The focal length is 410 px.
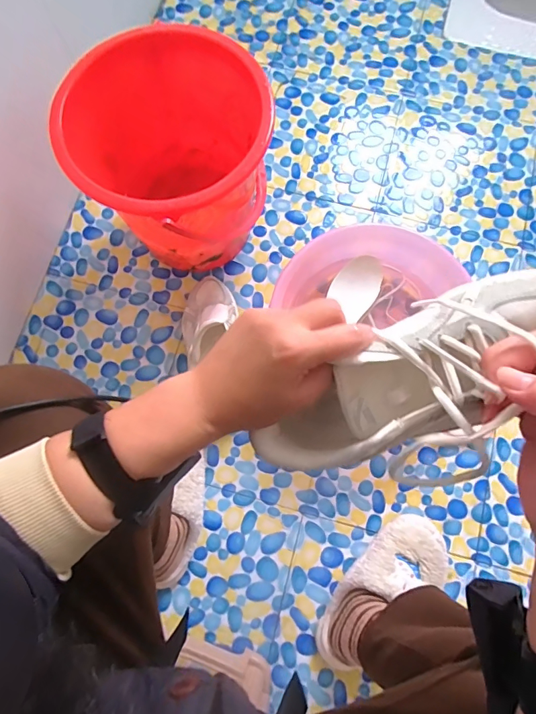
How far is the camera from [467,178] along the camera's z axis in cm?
87.2

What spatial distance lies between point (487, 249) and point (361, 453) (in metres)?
0.73

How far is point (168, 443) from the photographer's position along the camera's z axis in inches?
10.89

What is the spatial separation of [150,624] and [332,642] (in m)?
0.35

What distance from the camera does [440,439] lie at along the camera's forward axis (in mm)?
254

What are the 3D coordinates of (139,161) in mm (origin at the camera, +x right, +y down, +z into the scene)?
(-236, -359, 757)

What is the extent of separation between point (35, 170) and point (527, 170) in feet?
3.21

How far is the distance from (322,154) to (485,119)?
36.6 cm

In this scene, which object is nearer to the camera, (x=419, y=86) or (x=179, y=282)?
(x=179, y=282)

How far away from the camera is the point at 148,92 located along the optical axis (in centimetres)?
68.3

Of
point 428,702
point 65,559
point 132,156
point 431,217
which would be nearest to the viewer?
point 65,559

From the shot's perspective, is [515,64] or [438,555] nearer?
[438,555]

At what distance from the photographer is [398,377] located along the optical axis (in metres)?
0.29

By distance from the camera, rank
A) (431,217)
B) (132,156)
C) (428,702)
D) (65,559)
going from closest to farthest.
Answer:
(65,559) < (428,702) < (132,156) < (431,217)

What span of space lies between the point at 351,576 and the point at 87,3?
1119 mm

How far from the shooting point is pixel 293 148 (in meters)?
0.89

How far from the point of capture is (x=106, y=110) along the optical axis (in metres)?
0.65

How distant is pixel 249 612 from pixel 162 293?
23.16 inches

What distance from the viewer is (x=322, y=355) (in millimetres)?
266

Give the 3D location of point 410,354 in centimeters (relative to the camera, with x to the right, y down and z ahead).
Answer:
(9.5, -0.2, 27.5)

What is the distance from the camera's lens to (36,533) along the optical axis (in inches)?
10.36

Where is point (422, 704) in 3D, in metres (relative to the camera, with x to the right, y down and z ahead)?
(0.126, 0.285, 0.338)

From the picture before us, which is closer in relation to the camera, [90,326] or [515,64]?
[90,326]
